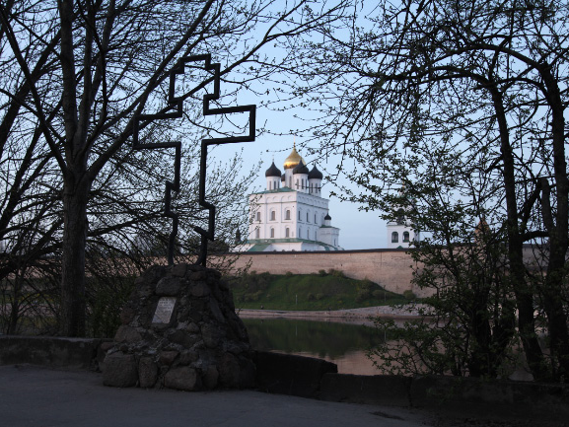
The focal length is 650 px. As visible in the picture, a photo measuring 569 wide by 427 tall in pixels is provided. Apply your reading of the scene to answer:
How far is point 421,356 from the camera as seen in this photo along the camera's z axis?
534cm

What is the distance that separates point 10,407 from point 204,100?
143 inches

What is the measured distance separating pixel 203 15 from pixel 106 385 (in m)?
4.84

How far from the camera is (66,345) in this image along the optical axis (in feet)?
21.7

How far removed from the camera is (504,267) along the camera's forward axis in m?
5.40

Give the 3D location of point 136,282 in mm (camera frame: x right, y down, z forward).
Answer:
(-1374, 641, 5985)

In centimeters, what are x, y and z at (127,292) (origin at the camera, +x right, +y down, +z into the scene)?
(-191, 96, 786)

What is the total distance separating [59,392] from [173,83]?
3.51 metres

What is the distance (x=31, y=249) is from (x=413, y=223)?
716 cm

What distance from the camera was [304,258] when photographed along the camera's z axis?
65.4 metres

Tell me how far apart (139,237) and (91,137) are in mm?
3932

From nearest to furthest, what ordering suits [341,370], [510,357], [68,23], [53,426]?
[53,426] → [510,357] → [68,23] → [341,370]

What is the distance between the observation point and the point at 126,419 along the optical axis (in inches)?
171

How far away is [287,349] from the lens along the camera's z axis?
2241 centimetres

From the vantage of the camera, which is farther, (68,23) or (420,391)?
(68,23)

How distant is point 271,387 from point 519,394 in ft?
6.91

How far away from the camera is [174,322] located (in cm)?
559

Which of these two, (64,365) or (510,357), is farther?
(64,365)

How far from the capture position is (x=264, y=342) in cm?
2430

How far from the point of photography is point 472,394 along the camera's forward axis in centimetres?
507

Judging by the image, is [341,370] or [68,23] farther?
[341,370]

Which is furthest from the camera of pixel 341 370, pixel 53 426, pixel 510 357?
pixel 341 370

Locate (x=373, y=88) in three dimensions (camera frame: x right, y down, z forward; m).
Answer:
(0.90, -1.27, 6.57)
